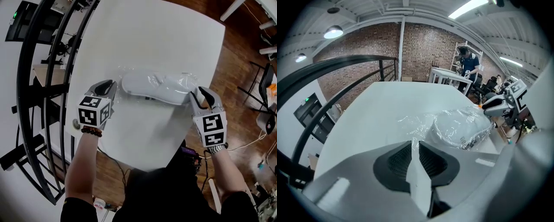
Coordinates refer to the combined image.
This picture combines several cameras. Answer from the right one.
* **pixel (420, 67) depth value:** 93.0 inches
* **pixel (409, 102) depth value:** 10.1 inches
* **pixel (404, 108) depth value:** 8.8 inches
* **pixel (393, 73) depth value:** 94.2 inches
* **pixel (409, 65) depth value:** 89.0 inches
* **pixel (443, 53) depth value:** 79.1 inches
